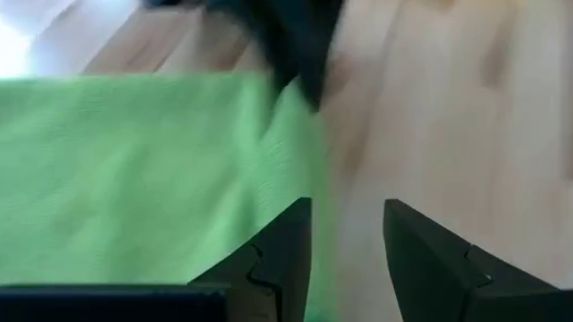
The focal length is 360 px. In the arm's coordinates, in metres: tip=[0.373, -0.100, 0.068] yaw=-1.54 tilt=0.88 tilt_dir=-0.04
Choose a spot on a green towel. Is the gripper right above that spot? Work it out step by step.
Green towel: pixel (134, 169)
Where the gripper would land: (328, 272)
Error right in the image ≈ -0.107 m
Error up in the image ≈ 0.052 m
Image right, in the arm's axes = (cos(yaw), sin(yaw)) = (cos(-1.54), sin(-1.54)) = (0.031, -1.000)
Image up, in the arm's axes = (-sin(yaw), cos(yaw)) = (1.000, 0.031)
Move = error right * image right + error up * image up = -0.107 * (0.031, -1.000) + 0.052 * (1.000, 0.031) = (0.049, 0.109) m
Target = tip + move = (0.373, -0.100) + (0.049, 0.109) = (0.422, 0.009) m
Distance to move = sqrt(0.049^2 + 0.109^2) = 0.120 m
Lined up (within 0.02 m)? 0.120 >= 0.02, so no
